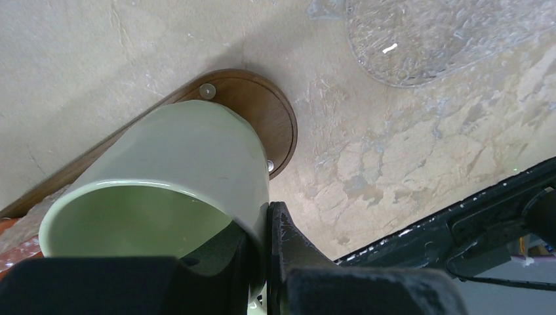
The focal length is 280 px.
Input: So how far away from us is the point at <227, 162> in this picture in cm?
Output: 11.4 centimetres
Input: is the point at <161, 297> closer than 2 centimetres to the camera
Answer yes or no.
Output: no
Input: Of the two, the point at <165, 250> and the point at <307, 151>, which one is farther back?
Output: the point at <307, 151>
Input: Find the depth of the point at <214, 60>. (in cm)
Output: 21.9 centimetres
